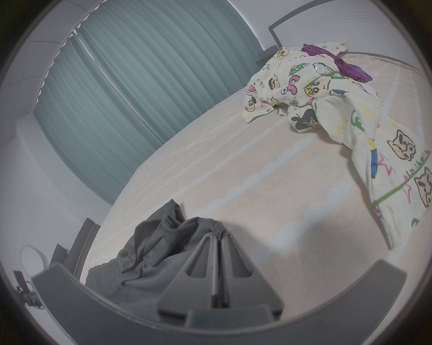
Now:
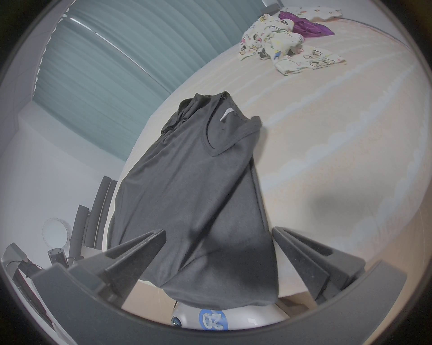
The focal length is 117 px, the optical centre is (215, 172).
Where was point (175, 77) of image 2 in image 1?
[169, 126]
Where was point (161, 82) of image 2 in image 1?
[154, 129]
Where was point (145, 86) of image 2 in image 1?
[137, 132]
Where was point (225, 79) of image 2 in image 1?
[223, 169]
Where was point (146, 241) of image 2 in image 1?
on the gripper
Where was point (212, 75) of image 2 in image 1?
[203, 142]
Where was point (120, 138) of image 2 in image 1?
[108, 181]
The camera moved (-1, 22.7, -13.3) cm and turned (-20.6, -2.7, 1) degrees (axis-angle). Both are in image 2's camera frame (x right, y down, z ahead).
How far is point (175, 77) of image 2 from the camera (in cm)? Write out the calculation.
Same point in image 1: (169, 126)
Lens distortion: too large to triangulate
Depth ≈ 116.0 cm
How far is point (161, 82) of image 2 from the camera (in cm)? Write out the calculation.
Same point in image 1: (154, 129)
Lens distortion: too large to triangulate
Depth ≈ 116.6 cm
